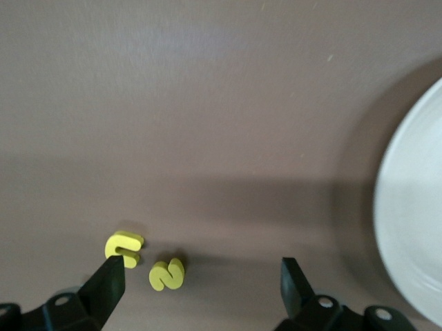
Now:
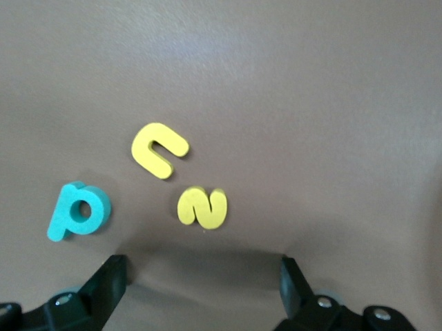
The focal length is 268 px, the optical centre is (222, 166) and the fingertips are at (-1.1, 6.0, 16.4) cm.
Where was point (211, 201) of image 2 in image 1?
[170, 271]
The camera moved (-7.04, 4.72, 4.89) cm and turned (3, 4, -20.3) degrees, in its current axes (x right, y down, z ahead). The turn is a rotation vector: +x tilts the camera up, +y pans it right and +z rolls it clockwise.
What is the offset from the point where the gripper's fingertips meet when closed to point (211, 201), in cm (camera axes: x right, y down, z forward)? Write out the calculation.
In image 1: (170, 271)
Lens distortion: small
Without the rotation = (170, 271) rotated by (-3, -4, 20.3) degrees = (112, 260)
Disparity in x = 112 - 211 = -99 px
Pixels from centre = 112 - 222 = -110 px
Depth = (focal length * move right - pixels from centre * move ahead) / disparity = (268 * (-7.04) - (-110) * 4.89) / (-99) = (-1886.72 - (-537.9)) / (-99) = -1348.82 / (-99) = 13.6 cm
Right of the camera = (x - centre x) * depth / focal length = (211 - 222) * 13.6 / 268 = -0.6 cm
Down from the camera = (y - centre y) * depth / focal length = (201 - 166) * 13.6 / 268 = 1.8 cm
From the fingertips = (right, down, depth) - fingertips = (-0.6, 1.8, 13.6) - (-1.1, 6.0, 16.4) = (0.5, -4.2, -2.8) cm
Between the fingers? no
